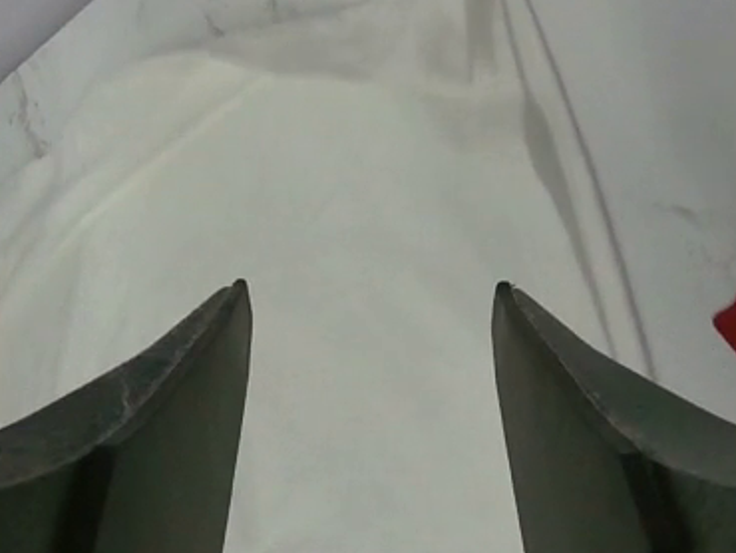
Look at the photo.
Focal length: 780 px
Comparing how far the point at (x=731, y=367) and the point at (x=345, y=291) are from the camera, the farther is the point at (x=345, y=291).
From the lens, the point at (x=197, y=227) is about 361 mm away.
Relative to the camera, the point at (x=116, y=80) sits at a depth of 393 mm.
The picture puts the point at (x=10, y=10) at a depth of 405 mm.
Relative to the camera, the point at (x=647, y=476) sits at a depth of 67 mm.
The camera's distance to the point at (x=136, y=528) comes out to 83 mm.
The estimated distance from the point at (x=136, y=528) to the point at (x=731, y=367) is 194 mm.
